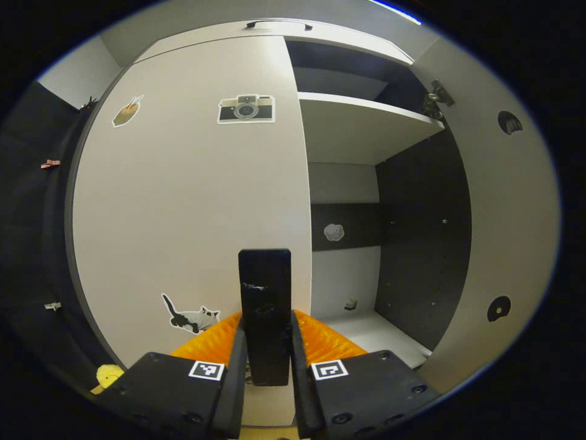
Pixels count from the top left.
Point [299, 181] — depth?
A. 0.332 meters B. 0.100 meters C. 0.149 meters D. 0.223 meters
C.
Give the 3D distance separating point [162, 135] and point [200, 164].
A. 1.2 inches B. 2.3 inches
B.
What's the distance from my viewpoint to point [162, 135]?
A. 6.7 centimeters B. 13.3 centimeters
B.
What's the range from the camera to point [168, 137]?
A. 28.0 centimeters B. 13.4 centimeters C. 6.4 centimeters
B.
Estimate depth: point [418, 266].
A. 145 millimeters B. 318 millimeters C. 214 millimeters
B.
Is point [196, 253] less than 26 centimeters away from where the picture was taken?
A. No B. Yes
B.
